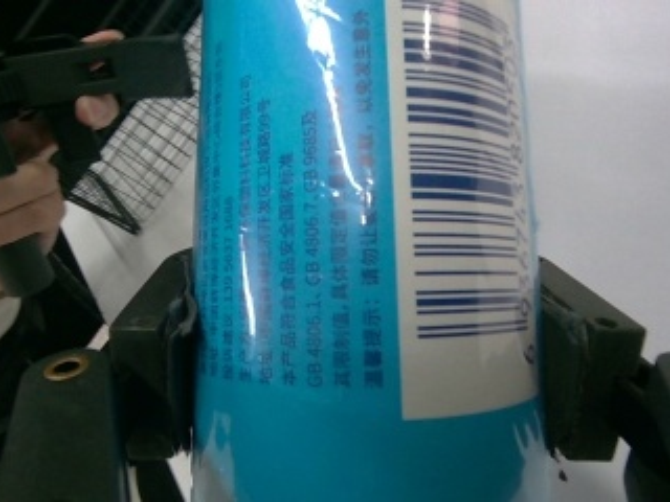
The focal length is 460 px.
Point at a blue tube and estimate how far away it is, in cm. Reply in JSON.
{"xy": [367, 392], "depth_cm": 6.0}
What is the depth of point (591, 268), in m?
0.16
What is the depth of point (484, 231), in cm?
6.6
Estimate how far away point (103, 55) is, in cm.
18.0
